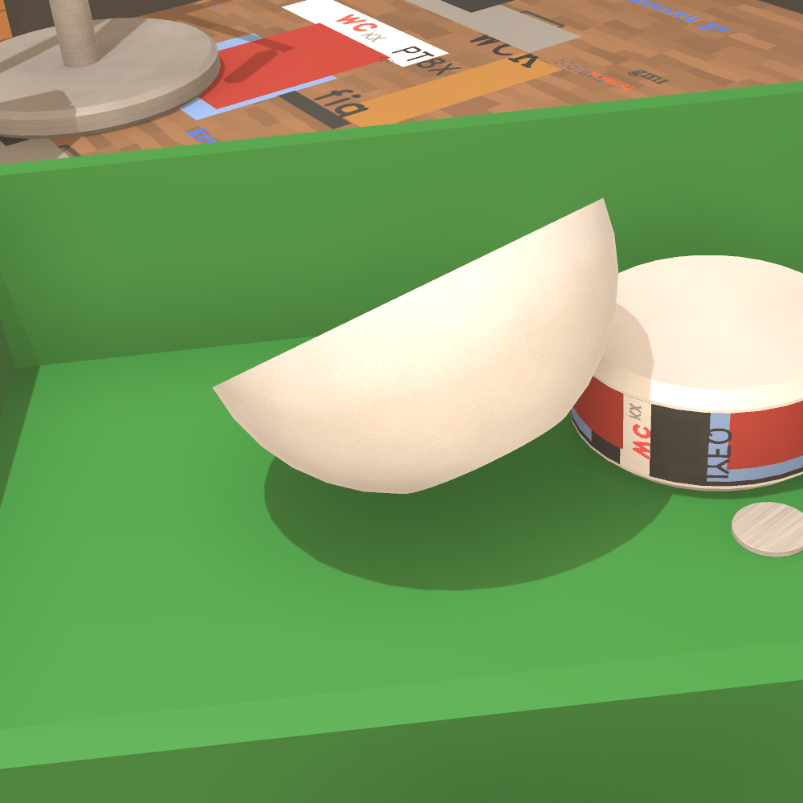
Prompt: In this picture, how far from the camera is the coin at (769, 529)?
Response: The coin at (769, 529) sits about 36.8 centimetres away.

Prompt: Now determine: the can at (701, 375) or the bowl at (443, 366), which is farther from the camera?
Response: The can lies farther out.

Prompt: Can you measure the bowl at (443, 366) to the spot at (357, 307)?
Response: Straight line: 15.5 centimetres.

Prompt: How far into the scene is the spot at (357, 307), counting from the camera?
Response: About 47.1 centimetres.

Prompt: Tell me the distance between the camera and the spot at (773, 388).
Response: Depth: 36.7 centimetres.

